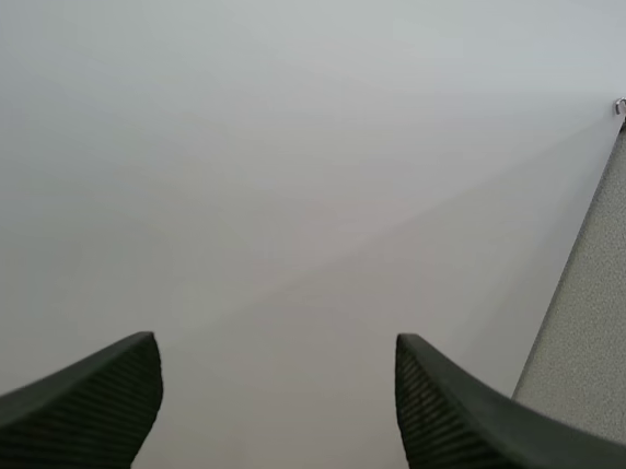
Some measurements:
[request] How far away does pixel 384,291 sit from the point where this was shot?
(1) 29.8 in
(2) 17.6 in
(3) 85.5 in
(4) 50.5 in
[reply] (2) 17.6 in
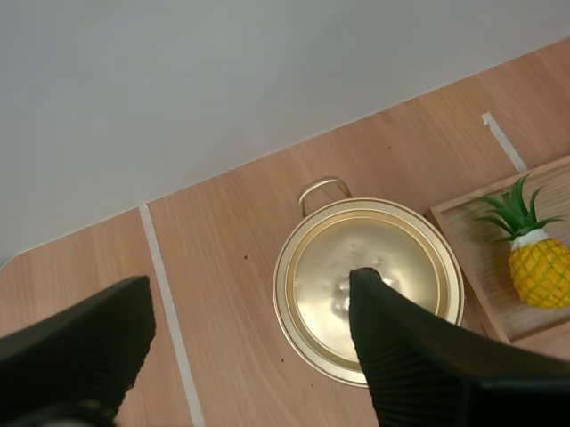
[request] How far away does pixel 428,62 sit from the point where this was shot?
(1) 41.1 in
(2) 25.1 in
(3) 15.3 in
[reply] (3) 15.3 in
